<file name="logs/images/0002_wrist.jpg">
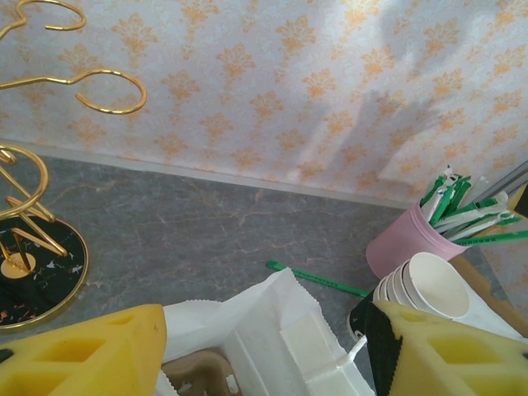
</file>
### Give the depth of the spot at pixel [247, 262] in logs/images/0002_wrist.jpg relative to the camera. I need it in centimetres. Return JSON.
{"estimate_cm": 53.7}

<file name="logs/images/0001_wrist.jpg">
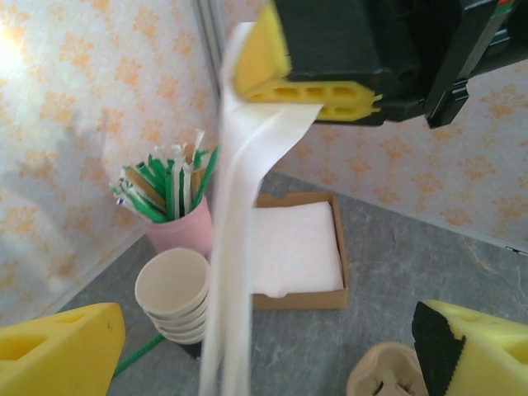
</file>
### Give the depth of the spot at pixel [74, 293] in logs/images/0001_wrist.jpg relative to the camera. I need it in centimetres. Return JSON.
{"estimate_cm": 59.6}

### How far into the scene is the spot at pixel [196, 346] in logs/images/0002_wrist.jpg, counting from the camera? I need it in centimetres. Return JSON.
{"estimate_cm": 35.4}

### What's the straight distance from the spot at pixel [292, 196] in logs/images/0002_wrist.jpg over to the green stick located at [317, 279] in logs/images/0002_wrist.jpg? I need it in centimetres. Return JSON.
{"estimate_cm": 18.3}

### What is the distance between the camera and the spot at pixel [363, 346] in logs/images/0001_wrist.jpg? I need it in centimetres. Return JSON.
{"estimate_cm": 46.2}

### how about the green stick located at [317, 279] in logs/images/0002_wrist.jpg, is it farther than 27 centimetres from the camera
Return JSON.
{"estimate": true}

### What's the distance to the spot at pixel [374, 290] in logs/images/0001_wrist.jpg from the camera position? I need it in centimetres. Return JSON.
{"estimate_cm": 52.2}

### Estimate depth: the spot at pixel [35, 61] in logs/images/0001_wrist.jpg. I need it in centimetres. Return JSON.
{"estimate_cm": 46.6}

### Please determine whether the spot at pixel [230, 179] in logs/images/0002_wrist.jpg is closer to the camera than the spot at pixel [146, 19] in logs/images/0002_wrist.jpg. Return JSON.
{"estimate": false}

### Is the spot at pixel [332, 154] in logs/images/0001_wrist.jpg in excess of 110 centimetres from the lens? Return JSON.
{"estimate": false}

